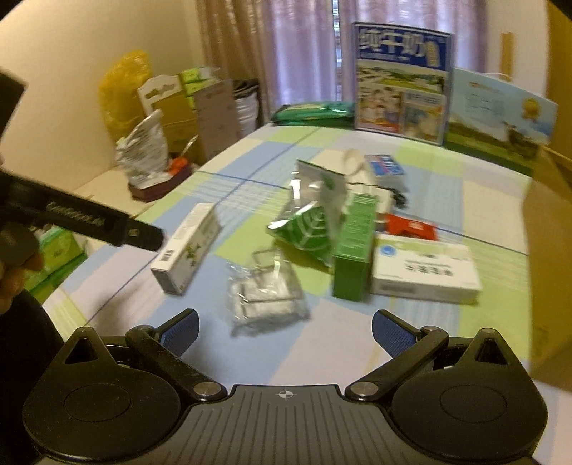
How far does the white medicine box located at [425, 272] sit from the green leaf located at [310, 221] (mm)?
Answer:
139 millimetres
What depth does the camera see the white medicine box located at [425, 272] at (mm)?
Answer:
244 millimetres
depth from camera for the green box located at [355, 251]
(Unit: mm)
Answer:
231 millimetres
